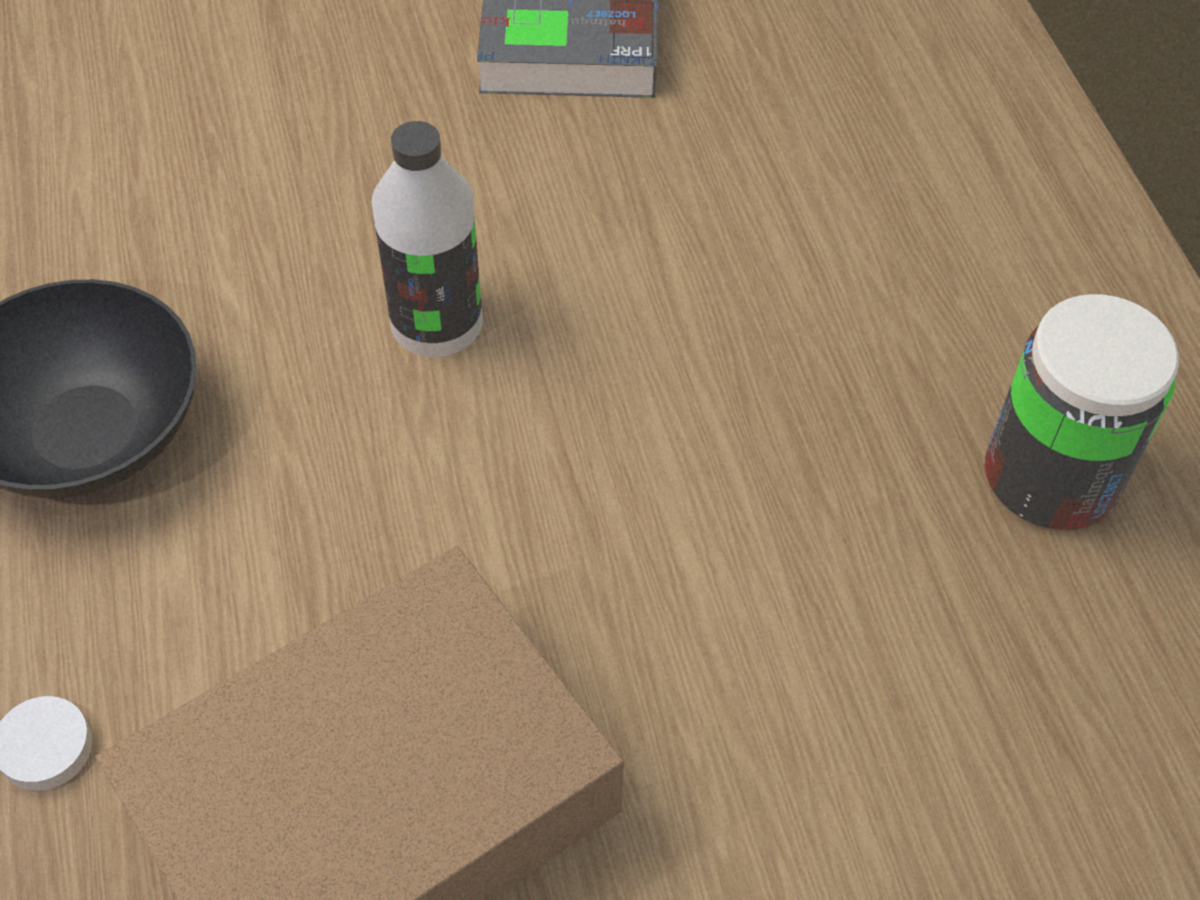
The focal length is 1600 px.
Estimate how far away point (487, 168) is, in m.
1.204
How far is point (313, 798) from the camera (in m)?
0.843
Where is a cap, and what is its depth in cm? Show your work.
Location: (43, 743)
Edges: (45, 696), (45, 789)
Size in the image = 789 - 696 = 93 px
Real size ≈ 5.5 cm
Depth = focal length * real size / size in the image = 1600 * 5.5 / 93 = 94.6 cm
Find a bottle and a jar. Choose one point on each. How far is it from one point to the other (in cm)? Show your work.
Bottle: at (427, 246), depth ≈ 100.9 cm
Jar: at (1081, 411), depth ≈ 92.9 cm
Difference in the image plane ≈ 40.3 cm
Depth difference = 100.9 - 92.9 = 8.0 cm
Straight-line distance = sqrt(difference in the image plane^2 + depth difference^2) = sqrt(40.3^2 + 8.0^2) = 41.1 cm
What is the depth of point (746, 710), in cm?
95.3
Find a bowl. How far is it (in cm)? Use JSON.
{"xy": [88, 385], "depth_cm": 107.9}
